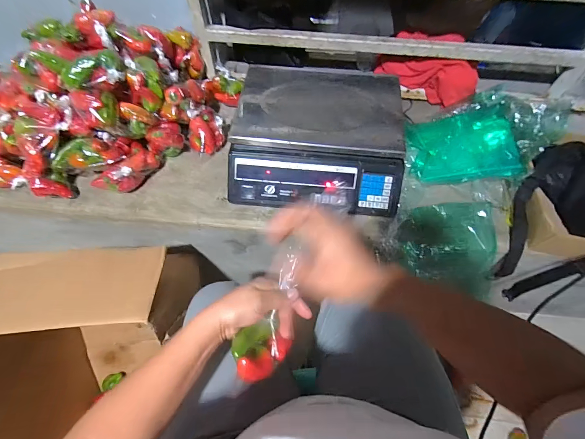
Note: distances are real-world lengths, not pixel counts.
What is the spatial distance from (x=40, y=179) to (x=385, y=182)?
0.661 metres

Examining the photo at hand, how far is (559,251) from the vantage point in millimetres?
573

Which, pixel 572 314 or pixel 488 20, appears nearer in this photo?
pixel 572 314

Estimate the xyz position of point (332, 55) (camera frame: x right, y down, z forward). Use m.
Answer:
(0.105, -0.432, 0.775)

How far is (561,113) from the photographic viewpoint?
0.562 metres

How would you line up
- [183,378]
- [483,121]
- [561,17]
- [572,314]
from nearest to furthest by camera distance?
[183,378] → [483,121] → [572,314] → [561,17]

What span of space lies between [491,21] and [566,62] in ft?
4.959

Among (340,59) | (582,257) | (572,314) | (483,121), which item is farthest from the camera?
(572,314)

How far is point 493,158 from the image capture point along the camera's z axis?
0.591 m

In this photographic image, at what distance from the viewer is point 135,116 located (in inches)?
23.71

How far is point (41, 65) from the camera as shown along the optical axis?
535 millimetres

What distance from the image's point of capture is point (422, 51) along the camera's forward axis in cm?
64.4

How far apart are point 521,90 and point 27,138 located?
1.093 metres

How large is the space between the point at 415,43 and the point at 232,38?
1.327ft

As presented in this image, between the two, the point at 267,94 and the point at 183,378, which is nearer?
the point at 183,378

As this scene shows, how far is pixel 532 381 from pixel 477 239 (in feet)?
1.218

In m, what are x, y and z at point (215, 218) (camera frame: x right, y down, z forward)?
(-0.156, -0.003, 0.597)

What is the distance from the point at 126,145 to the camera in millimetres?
631

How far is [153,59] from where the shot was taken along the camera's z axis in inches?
24.42

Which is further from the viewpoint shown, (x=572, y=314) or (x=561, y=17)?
(x=561, y=17)

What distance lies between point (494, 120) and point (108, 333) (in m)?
1.050

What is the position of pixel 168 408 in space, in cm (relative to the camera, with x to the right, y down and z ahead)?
(-13.3, 20.2, 31.5)

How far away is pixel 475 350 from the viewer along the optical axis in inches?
11.32
